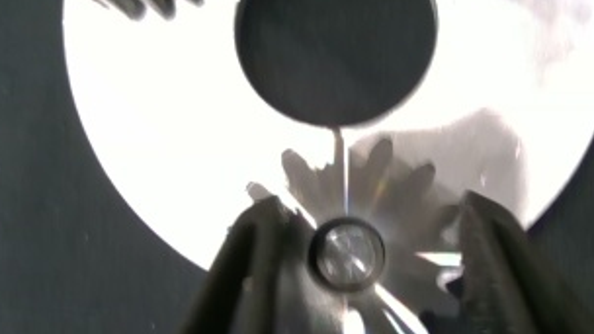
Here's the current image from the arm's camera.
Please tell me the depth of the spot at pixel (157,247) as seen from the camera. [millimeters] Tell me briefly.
170 mm or so.

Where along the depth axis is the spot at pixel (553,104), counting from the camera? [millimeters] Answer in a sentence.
The depth is 154 mm.

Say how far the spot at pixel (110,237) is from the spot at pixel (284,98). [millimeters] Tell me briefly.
approx 60 mm

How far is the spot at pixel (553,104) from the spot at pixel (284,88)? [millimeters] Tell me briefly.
Just about 67 mm.

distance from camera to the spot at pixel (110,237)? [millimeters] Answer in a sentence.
The depth is 171 mm.

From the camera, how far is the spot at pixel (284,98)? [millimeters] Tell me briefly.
Around 167 mm.

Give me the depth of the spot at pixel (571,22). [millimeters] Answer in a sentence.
The camera is 154 mm from the spot at pixel (571,22).

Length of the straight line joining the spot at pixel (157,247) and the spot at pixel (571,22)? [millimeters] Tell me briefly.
About 119 mm.

